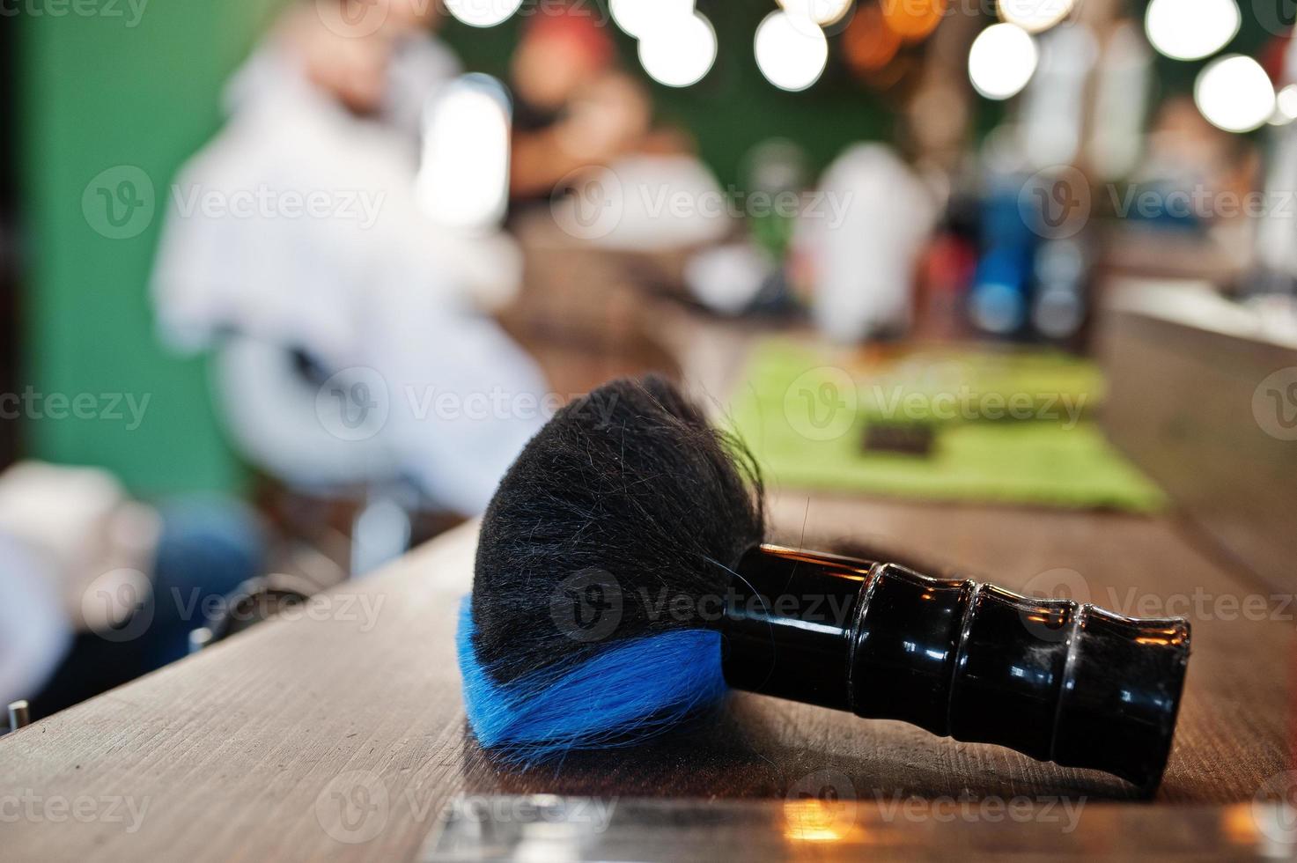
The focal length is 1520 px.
Prompt: Can I get the width of the black bristle at 612,526 in cm? Number only.
Response: 6.9

Prompt: Give the depth of the black brush handle at 960,658 relative to the camera. (in cm) Number only.
Response: 29.4

Prompt: What does the black brush handle at 960,658 measure lengthwise in cm? Number only.
Response: 9.0

Prompt: So how far is the black bristle at 612,526 from the shaving brush at 754,615 in cm? Number only.
Response: 3.5

